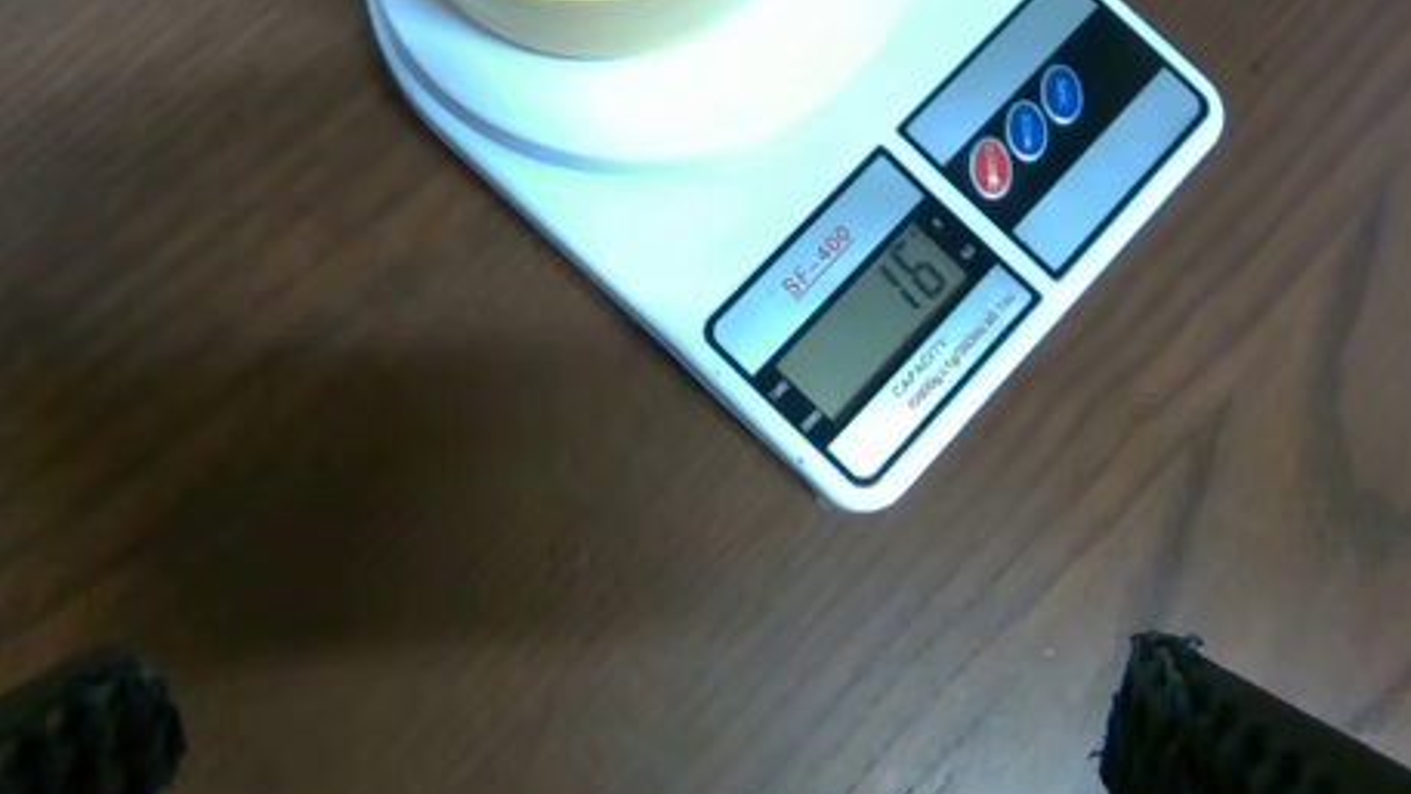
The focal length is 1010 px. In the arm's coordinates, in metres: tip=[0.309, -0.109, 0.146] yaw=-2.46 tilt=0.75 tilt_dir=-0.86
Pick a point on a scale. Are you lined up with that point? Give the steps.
Scale: pixel (847, 183)
Going straight down, the gripper lands at: (656, 678)
Offset right in the picture ~ 0.047 m
Offset up in the picture ~ 0.118 m
Picture right, in the arm's axes = (cos(yaw), sin(yaw)) = (cos(-2.46), sin(-2.46)) = (-0.777, -0.630)
Picture up, in the arm's axes = (-sin(yaw), cos(yaw)) = (0.630, -0.777)
Move = offset right * picture right + offset up * picture up = 0.047 * (-0.777, -0.630) + 0.118 * (0.630, -0.777) = (0.038, -0.121) m
Target = tip + move = (0.309, -0.109) + (0.038, -0.121) = (0.347, -0.230) m
Distance to move = sqrt(0.038**2 + (-0.121)**2) = 0.127 m
Lined up (within 0.02 m)? 0.127 >= 0.02, so no
